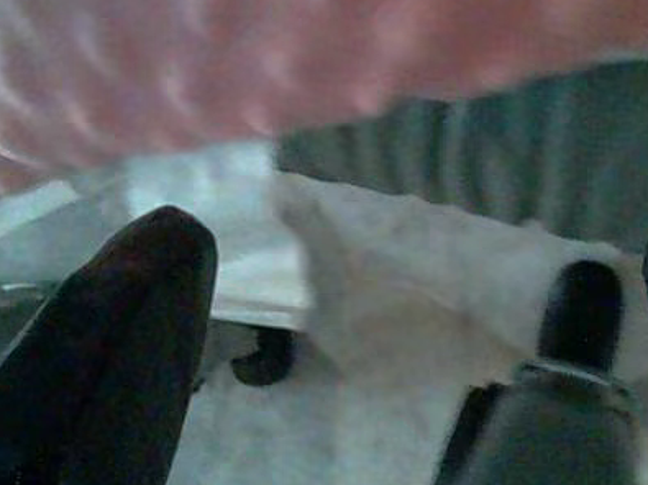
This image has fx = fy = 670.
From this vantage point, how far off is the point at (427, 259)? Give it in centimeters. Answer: 64.8
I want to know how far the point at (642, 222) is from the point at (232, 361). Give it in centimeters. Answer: 56.4
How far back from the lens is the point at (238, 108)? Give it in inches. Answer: 4.9
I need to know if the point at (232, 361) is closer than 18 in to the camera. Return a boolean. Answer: false
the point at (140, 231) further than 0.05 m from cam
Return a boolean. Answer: true
